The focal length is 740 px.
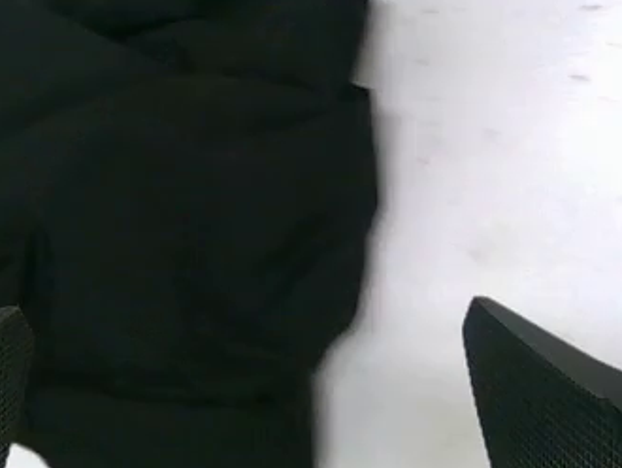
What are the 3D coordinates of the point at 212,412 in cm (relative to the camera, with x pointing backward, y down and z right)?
(-33.7, 8.1, -4.5)

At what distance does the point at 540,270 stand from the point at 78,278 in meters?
0.21

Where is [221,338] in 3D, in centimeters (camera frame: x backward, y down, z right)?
(-33.9, 4.8, -4.1)

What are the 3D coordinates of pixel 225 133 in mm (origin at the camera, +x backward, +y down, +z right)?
(-324, -44, -38)

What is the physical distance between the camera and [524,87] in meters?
0.33

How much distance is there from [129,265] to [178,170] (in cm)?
5.2

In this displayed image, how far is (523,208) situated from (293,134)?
0.11 m

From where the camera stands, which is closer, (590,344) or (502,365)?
(502,365)

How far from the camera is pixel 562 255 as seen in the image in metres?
0.33

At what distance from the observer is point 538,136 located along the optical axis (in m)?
0.33

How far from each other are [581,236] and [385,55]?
0.404 ft

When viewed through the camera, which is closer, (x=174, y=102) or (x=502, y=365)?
(x=502, y=365)

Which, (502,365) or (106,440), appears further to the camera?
(106,440)

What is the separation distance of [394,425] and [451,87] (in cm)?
16.3

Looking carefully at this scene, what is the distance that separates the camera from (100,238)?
1.137 feet

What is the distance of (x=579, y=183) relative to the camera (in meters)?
0.32

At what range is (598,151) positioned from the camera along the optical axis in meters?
0.32

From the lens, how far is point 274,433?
0.35 metres

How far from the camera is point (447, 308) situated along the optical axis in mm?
349

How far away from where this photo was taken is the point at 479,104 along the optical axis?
1.112ft

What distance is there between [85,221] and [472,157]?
182mm
